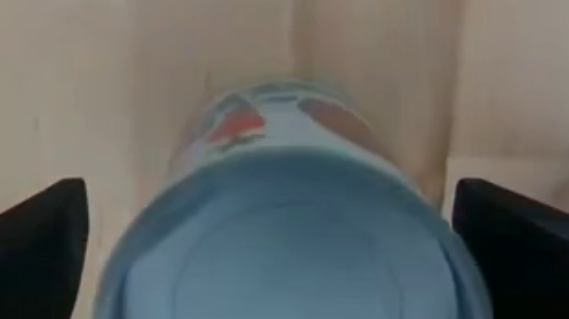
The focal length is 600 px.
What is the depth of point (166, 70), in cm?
17.6
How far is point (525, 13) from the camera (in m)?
0.166
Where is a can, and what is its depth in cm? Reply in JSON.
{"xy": [291, 312], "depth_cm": 9.8}
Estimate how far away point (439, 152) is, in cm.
17.4
